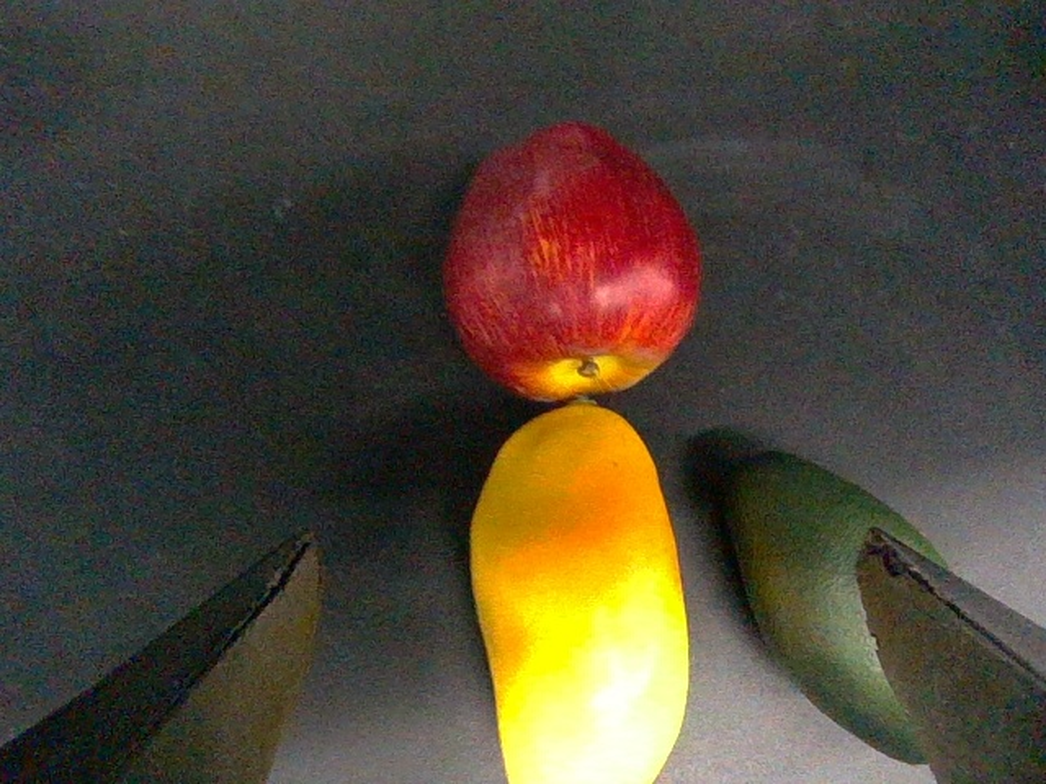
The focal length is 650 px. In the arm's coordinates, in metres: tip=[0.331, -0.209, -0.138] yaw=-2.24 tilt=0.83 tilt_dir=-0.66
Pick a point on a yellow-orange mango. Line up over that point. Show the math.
Yellow-orange mango: at (581, 606)
Spot straight below the gripper: (553, 568)
Error right in the picture ≈ 0.007 m
Error up in the picture ≈ -0.009 m
Picture right, in the arm's axes = (cos(yaw), sin(yaw)) = (cos(-2.24), sin(-2.24)) = (-0.620, -0.784)
Picture up, in the arm's axes = (-sin(yaw), cos(yaw)) = (0.784, -0.620)
Move = error right × picture right + error up × picture up = 0.007 × (-0.620, -0.784) + (-0.009) × (0.784, -0.620) = (-0.011, 0.000) m
Target = tip + move = (0.331, -0.209) + (-0.011, 0.000) = (0.320, -0.209) m
Distance to move = √((-0.011)² + 0.000²) = 0.011 m
Lined up before moving (within 0.02 m)? 0.011 < 0.02, so yes
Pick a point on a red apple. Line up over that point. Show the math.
Red apple: at (571, 262)
Spot straight below the gripper: (553, 568)
Error right in the picture ≈ 0.003 m
Error up in the picture ≈ 0.077 m
Picture right, in the arm's axes = (cos(yaw), sin(yaw)) = (cos(-2.24), sin(-2.24)) = (-0.620, -0.784)
Picture up, in the arm's axes = (-sin(yaw), cos(yaw)) = (0.784, -0.620)
Move = error right × picture right + error up × picture up = 0.003 × (-0.620, -0.784) + 0.077 × (0.784, -0.620) = (0.059, -0.050) m
Target = tip + move = (0.331, -0.209) + (0.059, -0.050) = (0.390, -0.259) m
Distance to move = √(0.059² + (-0.050)²) = 0.077 m
Lined up before moving (within 0.02 m)? 0.077 ≥ 0.02, so no
